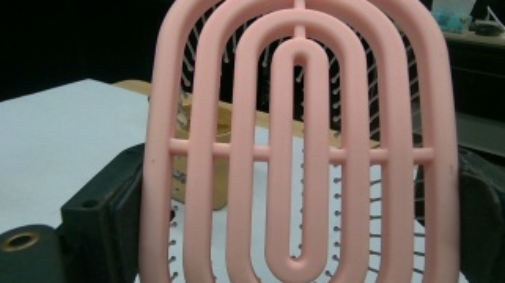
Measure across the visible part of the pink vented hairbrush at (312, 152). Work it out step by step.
True size ≈ 6.4 cm
Opposite edges: (145, 152), (455, 152)
Size in the image = 455 − 145 = 310 px
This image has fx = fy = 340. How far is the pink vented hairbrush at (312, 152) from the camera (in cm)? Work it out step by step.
Distance = focal length × true size ÷ size in the image = 340 × 6.4 ÷ 310 = 7.0 cm
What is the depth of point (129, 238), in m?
0.069
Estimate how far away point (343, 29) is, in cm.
8.0
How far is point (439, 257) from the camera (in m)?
0.069
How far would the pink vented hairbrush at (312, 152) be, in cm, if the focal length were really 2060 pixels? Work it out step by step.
Distance = focal length × true size ÷ size in the image = 2060 × 6.4 ÷ 310 = 42.5 cm
